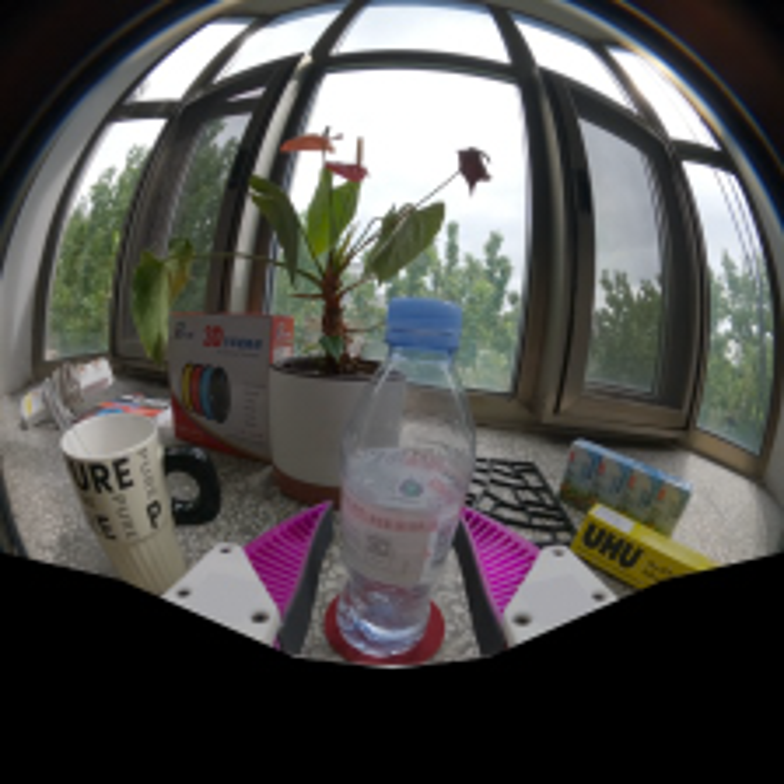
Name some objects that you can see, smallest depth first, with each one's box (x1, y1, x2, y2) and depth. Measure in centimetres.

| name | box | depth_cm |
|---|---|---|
| clear plastic water bottle | [336, 298, 476, 658] | 11.5 |
| potted plant | [133, 130, 490, 504] | 29.5 |
| black lattice trivet | [466, 458, 578, 546] | 38.5 |
| yellow UHU glue box | [168, 312, 294, 458] | 38.6 |

